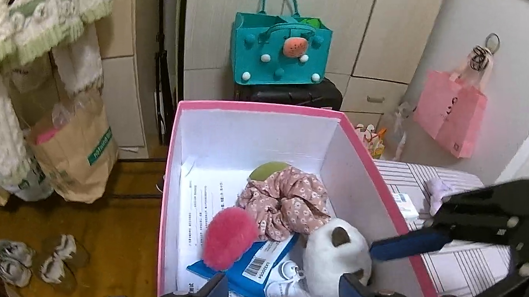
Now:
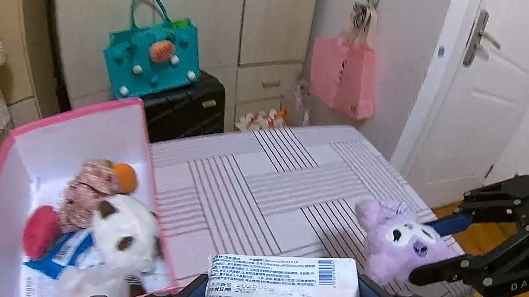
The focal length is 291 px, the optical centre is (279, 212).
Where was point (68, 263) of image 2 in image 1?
[264, 281]
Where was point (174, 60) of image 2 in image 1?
[304, 58]
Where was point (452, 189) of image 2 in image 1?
hidden
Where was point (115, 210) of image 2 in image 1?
[349, 240]
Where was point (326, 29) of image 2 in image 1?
[438, 60]
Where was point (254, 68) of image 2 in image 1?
[364, 82]
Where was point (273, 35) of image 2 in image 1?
[389, 53]
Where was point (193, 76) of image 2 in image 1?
[317, 78]
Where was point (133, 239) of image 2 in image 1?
[363, 272]
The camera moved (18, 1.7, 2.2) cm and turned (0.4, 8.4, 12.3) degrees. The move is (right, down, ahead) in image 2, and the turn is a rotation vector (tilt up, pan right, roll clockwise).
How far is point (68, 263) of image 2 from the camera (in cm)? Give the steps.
Same point in image 1: (264, 281)
Lens distortion: too large to triangulate
Estimated depth ~ 23.8 cm
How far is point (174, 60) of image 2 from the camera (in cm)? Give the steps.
Same point in image 1: (304, 58)
Lens distortion: too large to triangulate
Estimated depth ~ 74.9 cm
